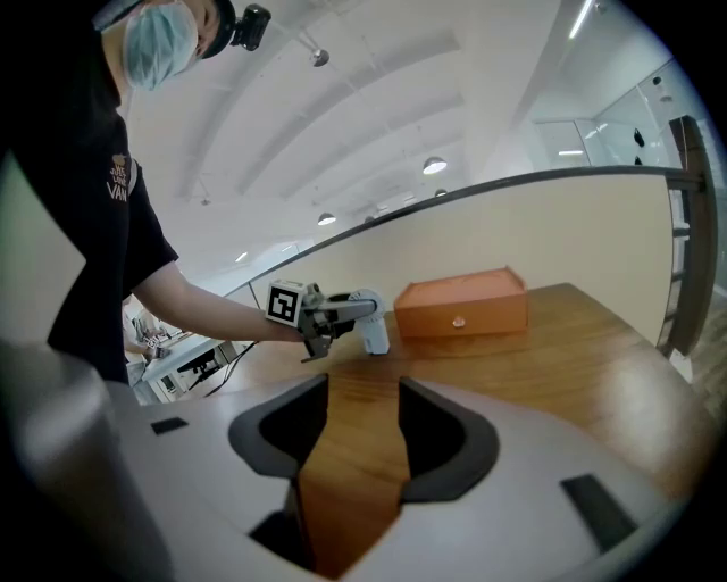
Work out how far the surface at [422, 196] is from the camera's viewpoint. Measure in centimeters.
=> 511.6
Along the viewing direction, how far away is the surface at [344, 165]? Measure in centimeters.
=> 392.6
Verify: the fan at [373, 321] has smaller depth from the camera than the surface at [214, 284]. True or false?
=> true
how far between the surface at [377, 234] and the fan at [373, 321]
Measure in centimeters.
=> 26.9
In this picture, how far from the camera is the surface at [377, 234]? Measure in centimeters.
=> 47.0
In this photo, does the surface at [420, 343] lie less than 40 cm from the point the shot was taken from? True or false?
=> true
